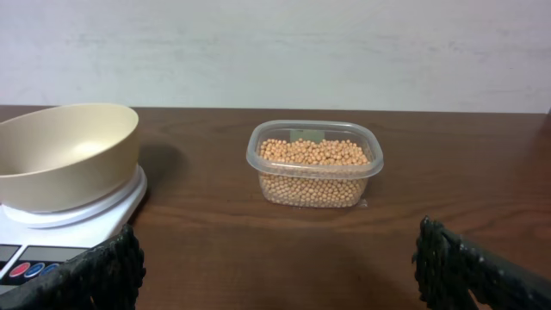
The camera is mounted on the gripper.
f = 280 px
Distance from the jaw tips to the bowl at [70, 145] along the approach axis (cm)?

That'd be 26.9 cm.

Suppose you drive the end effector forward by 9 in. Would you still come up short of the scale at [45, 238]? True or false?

false

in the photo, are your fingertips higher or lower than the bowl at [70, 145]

In the photo, the fingertips appear lower than the bowl at [70, 145].

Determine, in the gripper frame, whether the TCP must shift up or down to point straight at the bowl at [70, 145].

In the gripper frame, pointing straight at the bowl at [70, 145] requires the gripper to move down.

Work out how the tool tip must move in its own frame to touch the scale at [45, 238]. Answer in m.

Shift 0.234 m to the left, 0.125 m down and 0.148 m forward.

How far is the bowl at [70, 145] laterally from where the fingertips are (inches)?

Should be 10.8 in to the left.

